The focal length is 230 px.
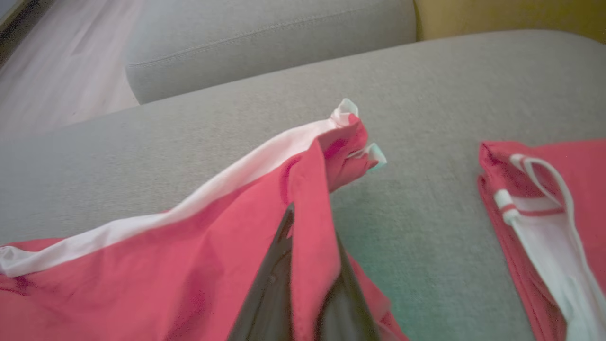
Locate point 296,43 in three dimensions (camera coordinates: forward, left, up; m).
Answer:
(0.385, 0.012, 0.243)

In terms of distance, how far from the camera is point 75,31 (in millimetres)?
1562

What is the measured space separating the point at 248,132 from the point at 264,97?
4.8cm

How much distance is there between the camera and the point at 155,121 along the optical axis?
0.870 feet

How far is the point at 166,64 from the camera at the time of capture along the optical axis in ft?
1.373

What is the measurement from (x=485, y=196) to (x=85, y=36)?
2.271m

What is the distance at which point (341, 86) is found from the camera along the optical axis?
0.224m

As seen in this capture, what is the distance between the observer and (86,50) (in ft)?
4.430

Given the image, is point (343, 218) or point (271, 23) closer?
point (343, 218)

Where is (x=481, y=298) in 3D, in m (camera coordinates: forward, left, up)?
(0.129, -0.102, -0.063)

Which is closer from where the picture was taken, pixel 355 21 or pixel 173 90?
pixel 355 21

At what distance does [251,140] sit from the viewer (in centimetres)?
21.3

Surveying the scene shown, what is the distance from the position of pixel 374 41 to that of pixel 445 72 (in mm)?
230

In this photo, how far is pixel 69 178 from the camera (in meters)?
0.254

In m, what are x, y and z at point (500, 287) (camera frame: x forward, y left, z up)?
(0.130, -0.114, -0.057)

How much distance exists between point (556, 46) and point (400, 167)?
21.2cm

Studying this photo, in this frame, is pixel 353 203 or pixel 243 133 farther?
pixel 243 133

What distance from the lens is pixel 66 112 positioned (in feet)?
3.596

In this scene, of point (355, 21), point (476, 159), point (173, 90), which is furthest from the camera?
point (173, 90)

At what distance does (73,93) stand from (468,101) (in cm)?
170.3

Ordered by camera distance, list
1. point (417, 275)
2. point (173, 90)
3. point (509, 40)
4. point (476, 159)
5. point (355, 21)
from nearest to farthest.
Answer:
1. point (417, 275)
2. point (476, 159)
3. point (509, 40)
4. point (355, 21)
5. point (173, 90)

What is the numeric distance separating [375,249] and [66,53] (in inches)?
87.73

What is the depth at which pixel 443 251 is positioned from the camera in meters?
0.143
